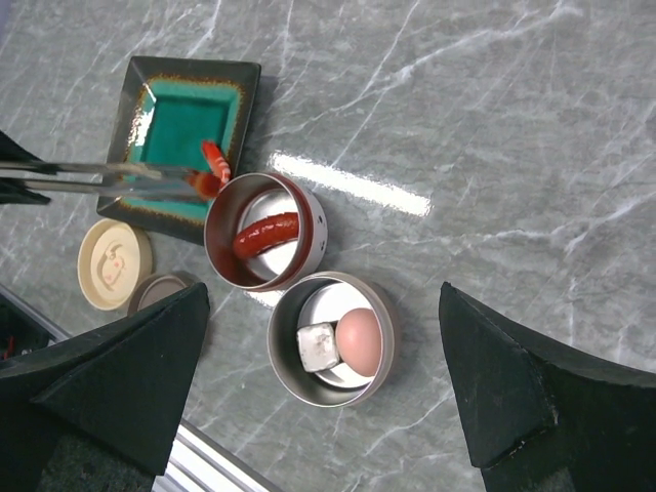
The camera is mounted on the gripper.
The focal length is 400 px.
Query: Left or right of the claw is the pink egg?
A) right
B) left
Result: A)
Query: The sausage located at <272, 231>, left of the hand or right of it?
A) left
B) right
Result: A)
